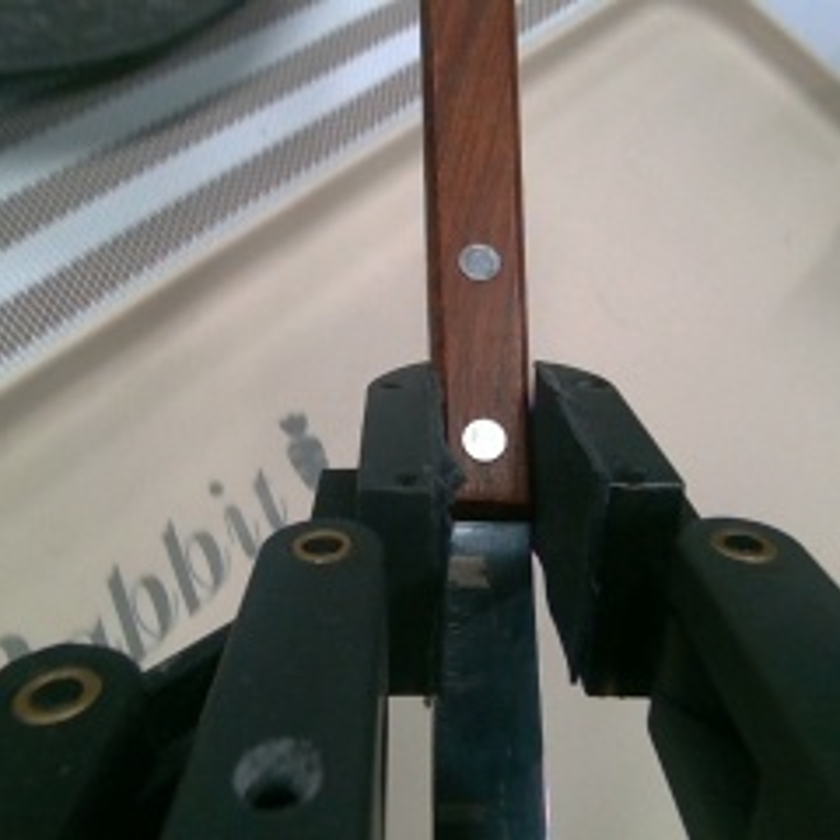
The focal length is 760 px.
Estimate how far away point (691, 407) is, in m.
0.210
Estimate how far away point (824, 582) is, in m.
0.067
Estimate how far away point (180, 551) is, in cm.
15.4
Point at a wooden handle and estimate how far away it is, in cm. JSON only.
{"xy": [470, 36], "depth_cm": 11.2}
